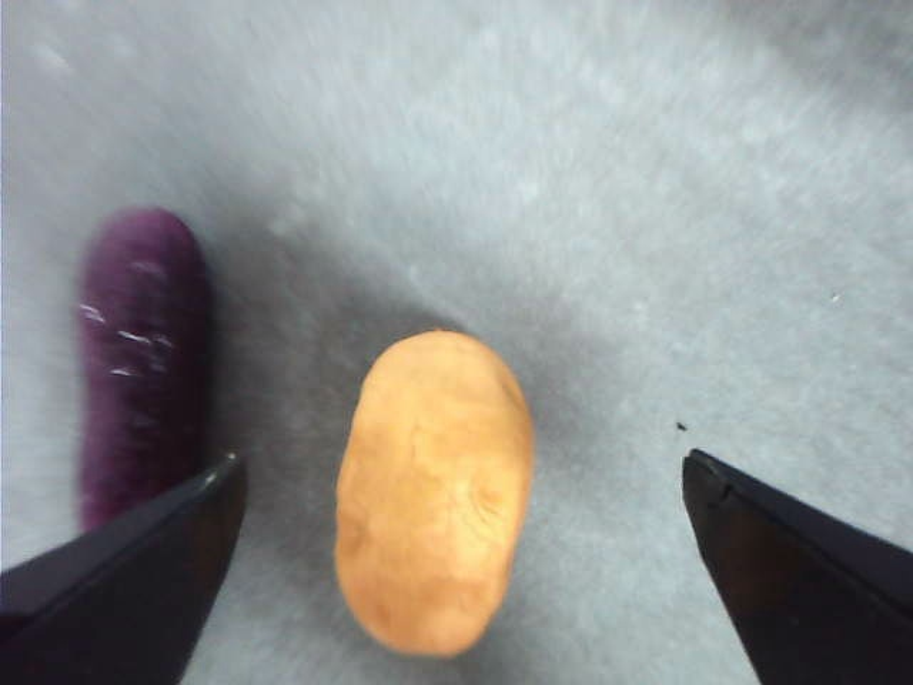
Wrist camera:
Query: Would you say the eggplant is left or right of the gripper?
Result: left
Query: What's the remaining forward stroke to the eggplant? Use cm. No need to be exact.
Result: approx. 9 cm
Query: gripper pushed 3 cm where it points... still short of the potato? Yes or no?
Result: yes
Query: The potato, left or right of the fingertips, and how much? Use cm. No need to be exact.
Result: left by 1 cm
